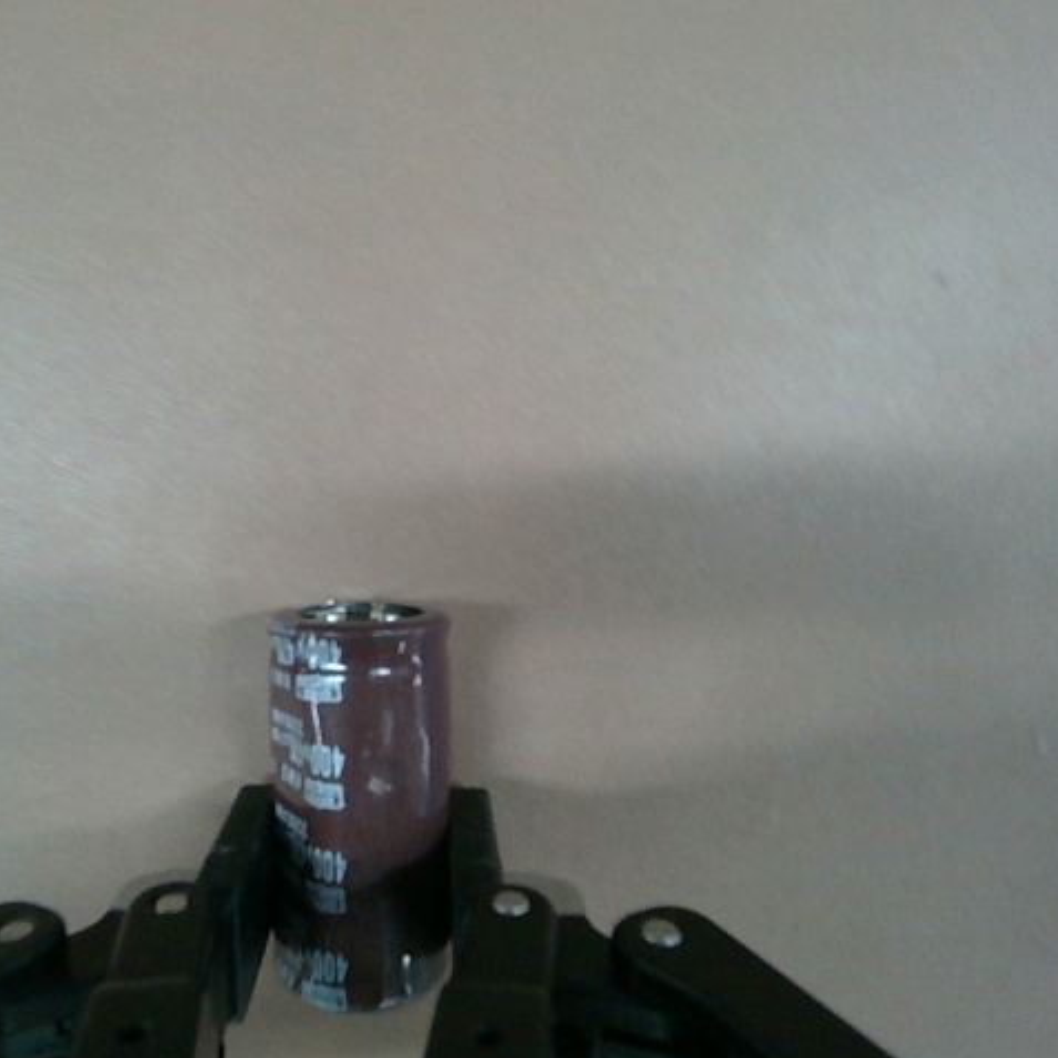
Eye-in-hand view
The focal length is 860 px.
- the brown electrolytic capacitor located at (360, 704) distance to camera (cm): 13
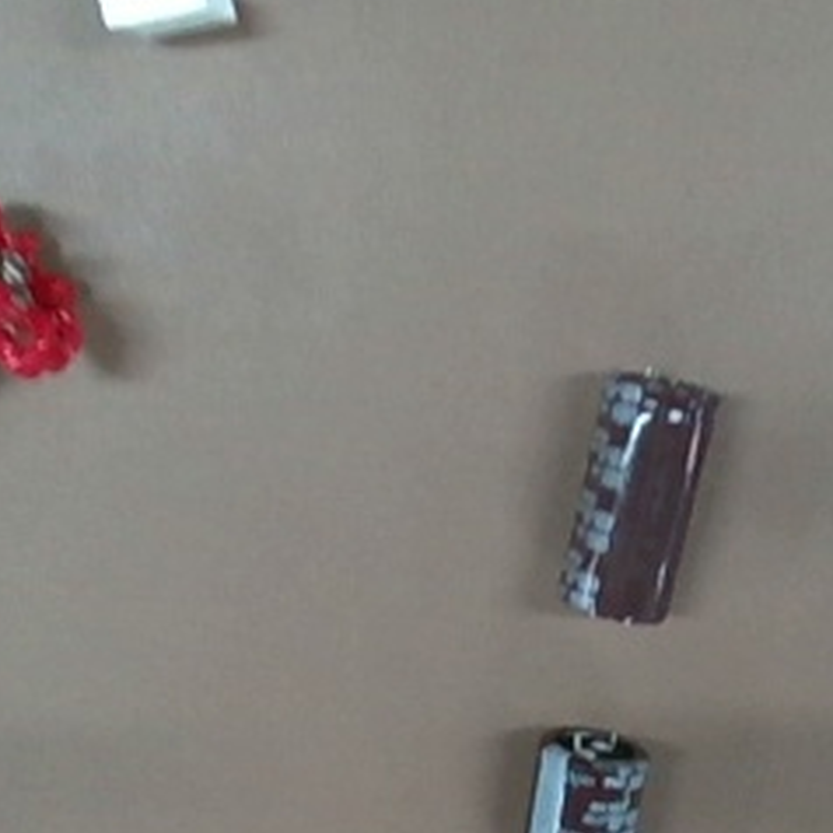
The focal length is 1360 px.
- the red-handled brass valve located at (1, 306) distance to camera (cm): 32
